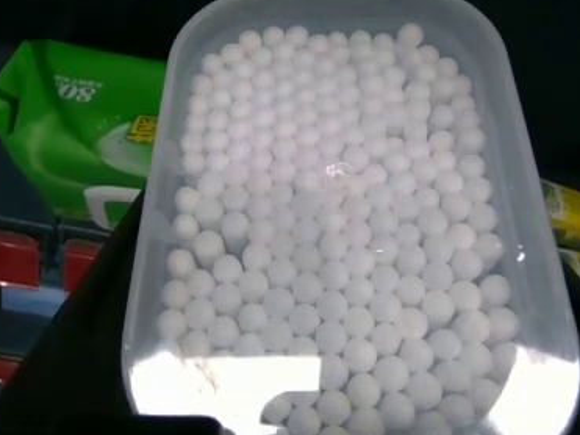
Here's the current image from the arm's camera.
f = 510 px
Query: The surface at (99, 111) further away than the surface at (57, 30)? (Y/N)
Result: N.
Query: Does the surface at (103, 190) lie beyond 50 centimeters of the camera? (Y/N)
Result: N.
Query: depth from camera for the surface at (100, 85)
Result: Roughly 23.7 centimeters.
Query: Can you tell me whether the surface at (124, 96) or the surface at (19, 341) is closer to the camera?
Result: The surface at (124, 96).
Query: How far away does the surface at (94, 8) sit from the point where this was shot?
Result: Roughly 39.7 centimeters.
